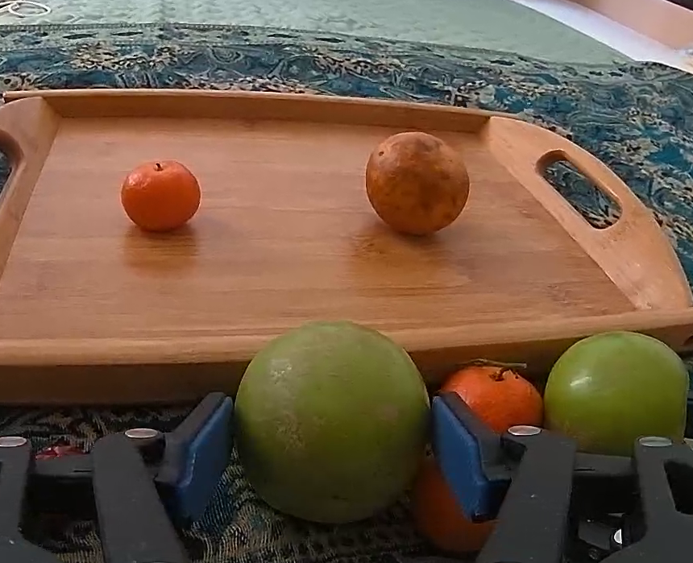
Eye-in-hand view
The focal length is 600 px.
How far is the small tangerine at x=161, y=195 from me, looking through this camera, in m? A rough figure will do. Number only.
0.26

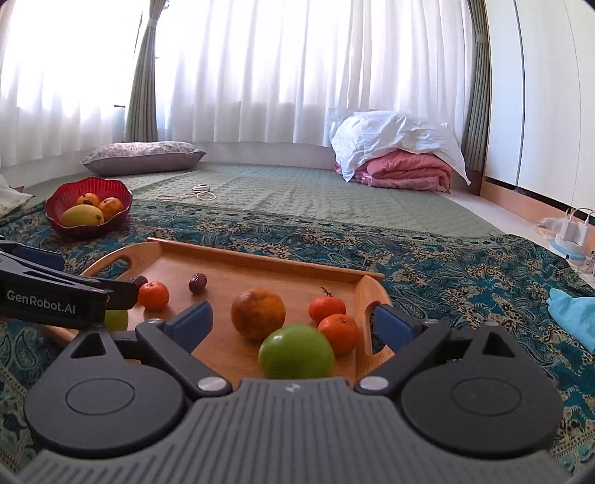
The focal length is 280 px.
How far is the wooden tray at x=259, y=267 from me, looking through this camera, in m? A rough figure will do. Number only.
0.40

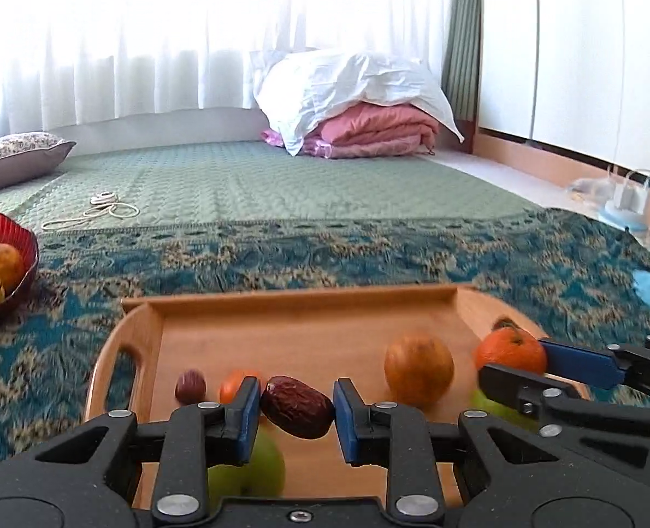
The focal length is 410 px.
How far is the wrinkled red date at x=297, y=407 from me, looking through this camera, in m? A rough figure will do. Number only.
0.13

